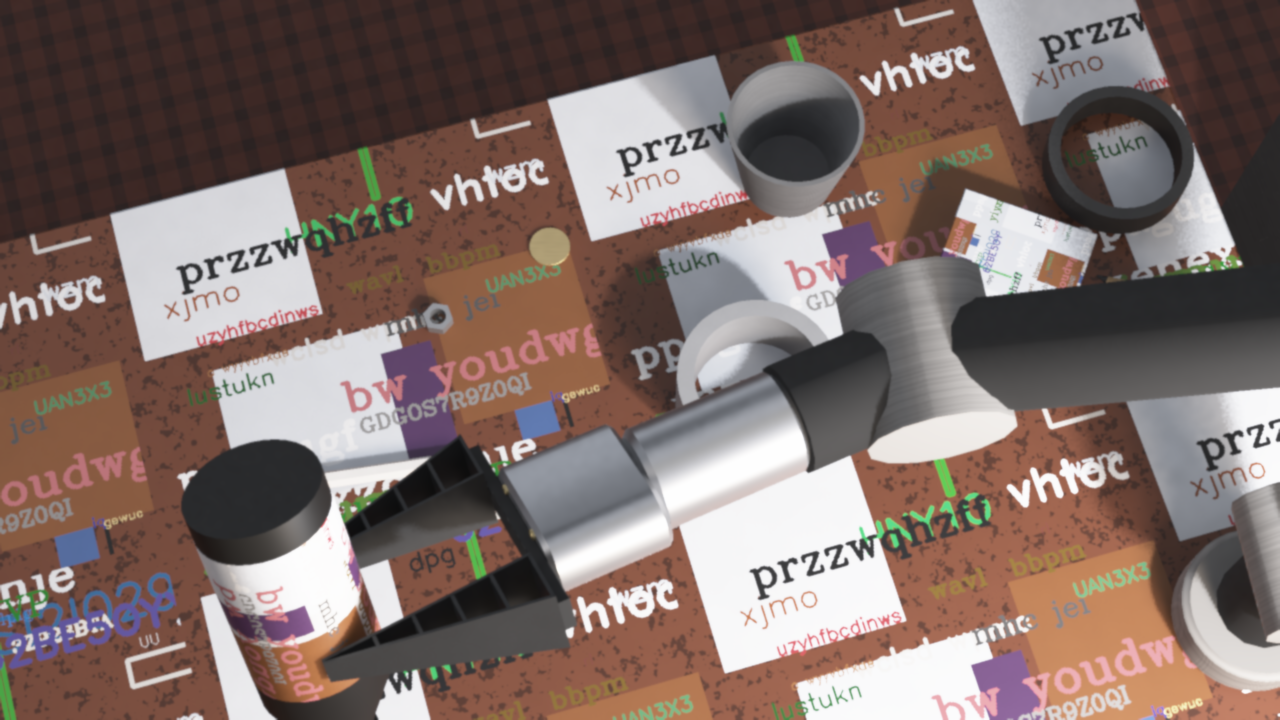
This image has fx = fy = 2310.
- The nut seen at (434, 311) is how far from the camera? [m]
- Maybe 1.42 m.
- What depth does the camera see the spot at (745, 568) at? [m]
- Its depth is about 1.37 m.
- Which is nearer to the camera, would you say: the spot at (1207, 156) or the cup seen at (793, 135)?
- The cup seen at (793, 135) is nearer.
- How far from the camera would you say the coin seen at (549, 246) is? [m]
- Roughly 1.44 m from the viewpoint.
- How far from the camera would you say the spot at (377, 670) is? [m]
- Around 0.97 m.
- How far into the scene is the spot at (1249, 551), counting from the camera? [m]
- I'd estimate 1.23 m.
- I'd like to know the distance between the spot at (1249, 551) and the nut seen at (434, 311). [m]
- They're about 0.51 m apart.
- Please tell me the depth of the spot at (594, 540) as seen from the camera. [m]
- It's 0.99 m away.
